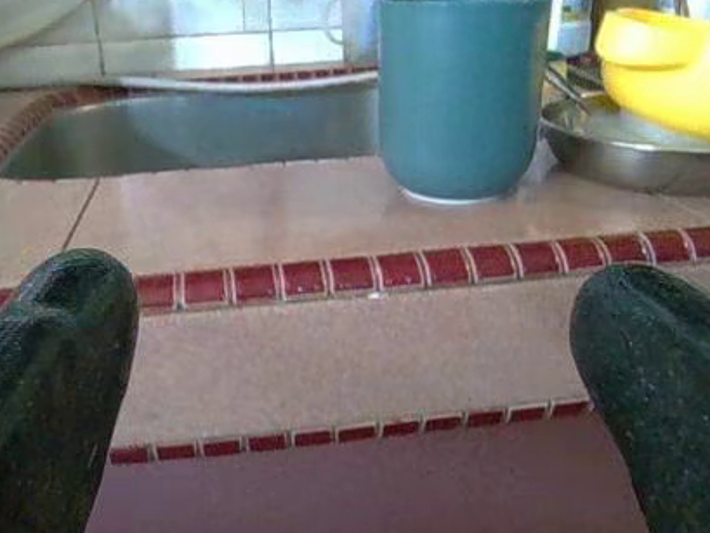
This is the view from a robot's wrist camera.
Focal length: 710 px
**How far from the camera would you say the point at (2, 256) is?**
0.302 m.

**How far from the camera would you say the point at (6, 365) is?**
0.067 m.

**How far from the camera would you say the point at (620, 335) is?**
0.093 m.

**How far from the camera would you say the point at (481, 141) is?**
0.333 m.

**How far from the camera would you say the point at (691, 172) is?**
0.344 m.

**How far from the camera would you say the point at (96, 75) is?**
0.763 m.

